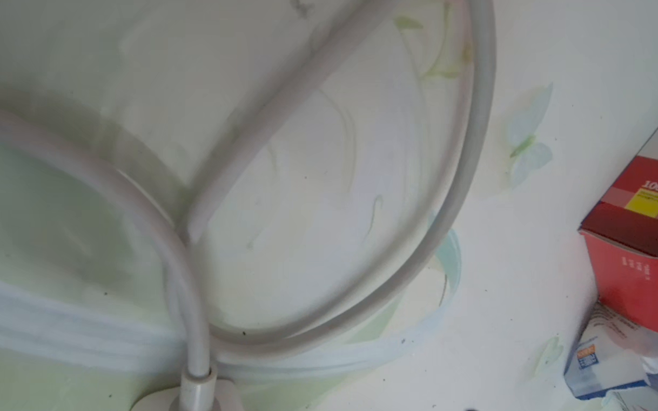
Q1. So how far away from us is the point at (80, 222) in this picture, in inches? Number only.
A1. 3.7

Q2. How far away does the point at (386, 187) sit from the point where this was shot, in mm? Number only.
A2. 151

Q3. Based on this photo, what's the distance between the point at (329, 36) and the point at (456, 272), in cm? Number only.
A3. 13.3

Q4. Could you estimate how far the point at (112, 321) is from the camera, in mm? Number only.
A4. 107

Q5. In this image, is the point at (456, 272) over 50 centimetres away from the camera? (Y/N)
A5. N

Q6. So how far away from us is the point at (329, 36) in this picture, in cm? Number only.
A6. 11.7

